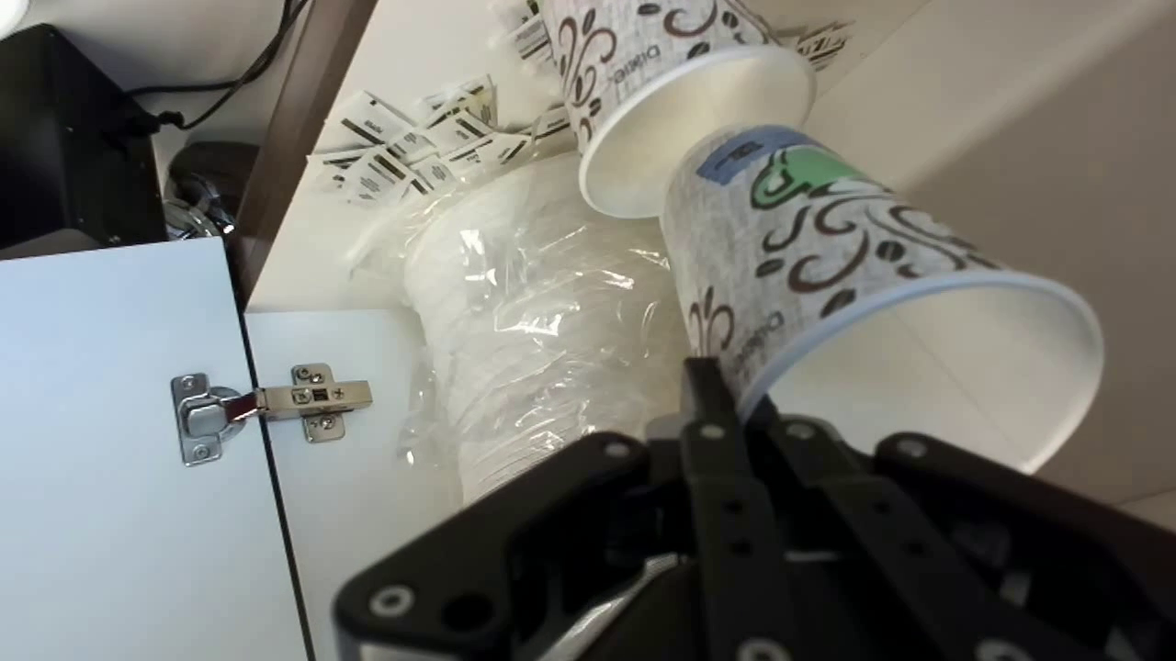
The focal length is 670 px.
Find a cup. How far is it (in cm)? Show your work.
Location: (675, 67)
Endpoints: (569, 114), (807, 61)
Apparent span = √((807 - 569)² + (114 - 61)²) = 244 px
Actual span ≈ 7.9 cm
Distance = focal length · actual span / apparent span = 670 · 7.9 / 244 = 21.7 cm
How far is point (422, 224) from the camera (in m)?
0.413
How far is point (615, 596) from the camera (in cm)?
11.8
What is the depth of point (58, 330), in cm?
39.5
